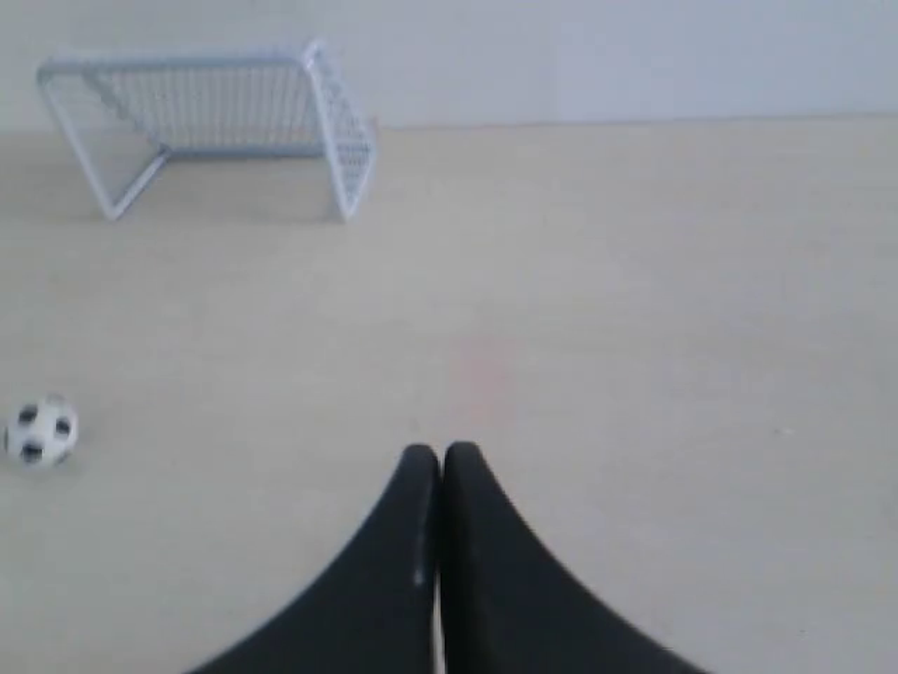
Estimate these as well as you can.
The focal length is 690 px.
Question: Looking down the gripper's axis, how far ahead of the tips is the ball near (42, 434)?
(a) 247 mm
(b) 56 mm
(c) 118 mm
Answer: a

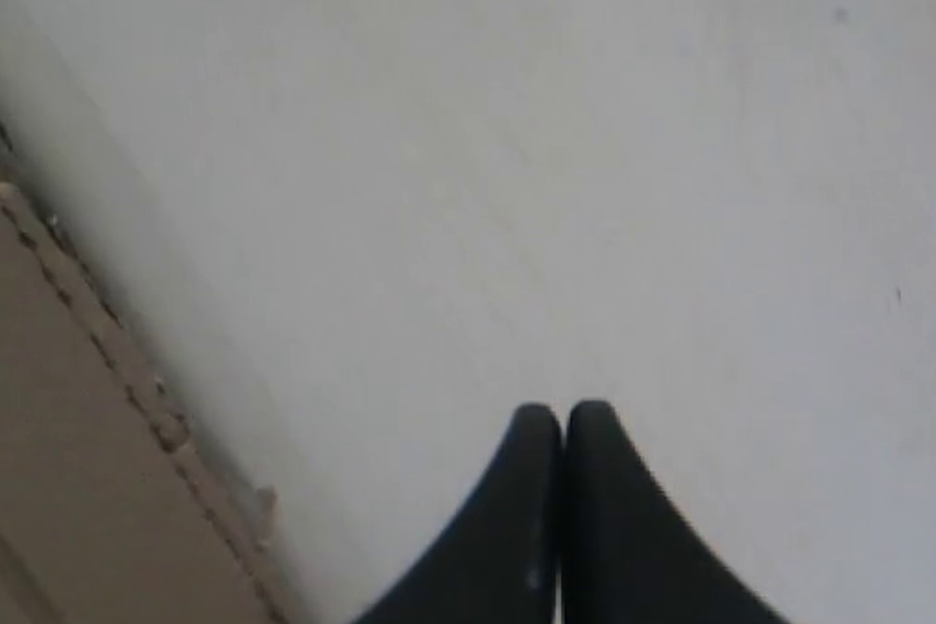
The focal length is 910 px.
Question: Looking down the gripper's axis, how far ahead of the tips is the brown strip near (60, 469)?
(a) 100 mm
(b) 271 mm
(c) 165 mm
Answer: a

